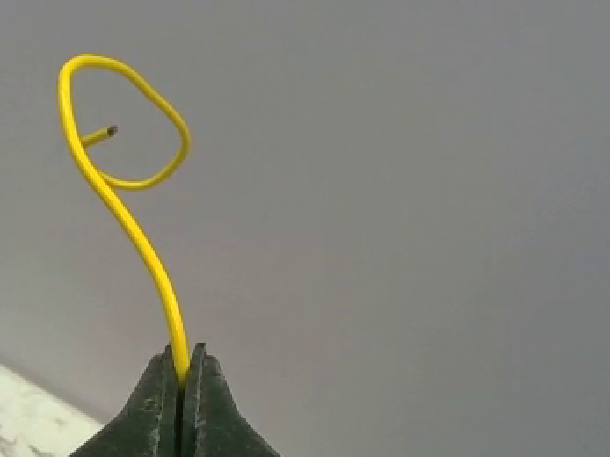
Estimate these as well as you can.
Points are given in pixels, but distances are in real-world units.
Pixel x=273, y=53 is how far from pixel x=326, y=306? -> about 22.2 cm
Report the depth value at pixel x=238, y=364. -> about 67.5 cm
I need to know: is pixel x=475, y=287 over 37 cm from the camera? -> yes
How far is pixel x=419, y=259 from me, looking through this camera? -> about 57.9 cm
How far is pixel x=428, y=255 located from pixel x=475, y=287? -> about 4.5 cm
